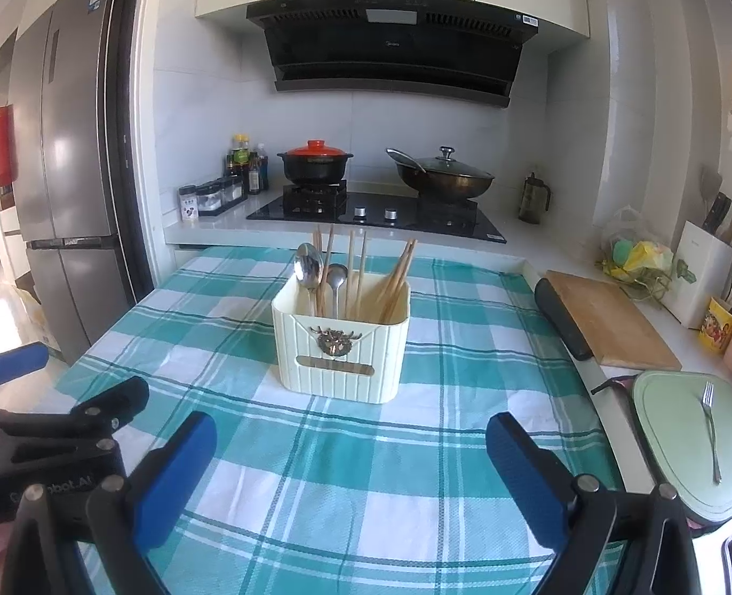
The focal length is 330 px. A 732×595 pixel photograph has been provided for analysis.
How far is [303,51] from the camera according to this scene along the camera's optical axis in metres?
0.914

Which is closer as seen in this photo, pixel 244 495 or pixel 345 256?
pixel 244 495

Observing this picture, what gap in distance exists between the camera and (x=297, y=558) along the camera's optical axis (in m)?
0.225

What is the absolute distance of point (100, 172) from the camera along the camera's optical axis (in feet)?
2.302

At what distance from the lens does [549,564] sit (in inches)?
8.16

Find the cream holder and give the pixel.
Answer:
(342, 344)

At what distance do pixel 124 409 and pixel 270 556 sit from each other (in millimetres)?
219

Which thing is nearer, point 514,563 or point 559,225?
point 514,563

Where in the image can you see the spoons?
[310, 270]

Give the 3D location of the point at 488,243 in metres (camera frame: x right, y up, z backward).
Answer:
(0.334, 0.150, -0.840)

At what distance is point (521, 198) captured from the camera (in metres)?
1.220

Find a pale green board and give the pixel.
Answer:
(675, 454)

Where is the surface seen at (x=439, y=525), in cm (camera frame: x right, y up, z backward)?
(7.7, -22.5, -26.4)

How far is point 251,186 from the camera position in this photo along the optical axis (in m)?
1.209

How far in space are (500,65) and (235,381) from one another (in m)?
1.220

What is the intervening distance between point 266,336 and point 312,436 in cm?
21.4

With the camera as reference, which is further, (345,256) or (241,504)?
(345,256)

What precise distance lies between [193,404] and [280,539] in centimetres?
22.1

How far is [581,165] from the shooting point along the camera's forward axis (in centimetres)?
81.3

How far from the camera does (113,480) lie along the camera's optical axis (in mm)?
59

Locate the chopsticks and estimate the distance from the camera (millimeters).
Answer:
(398,280), 450 millimeters
